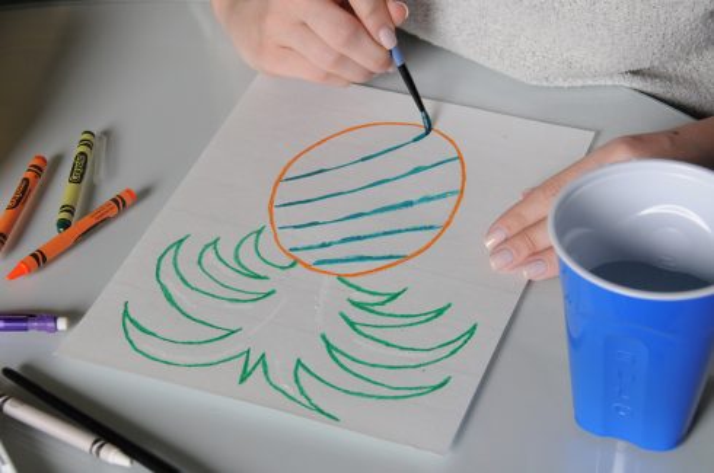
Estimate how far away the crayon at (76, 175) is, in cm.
94.9
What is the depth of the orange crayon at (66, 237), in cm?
91.5
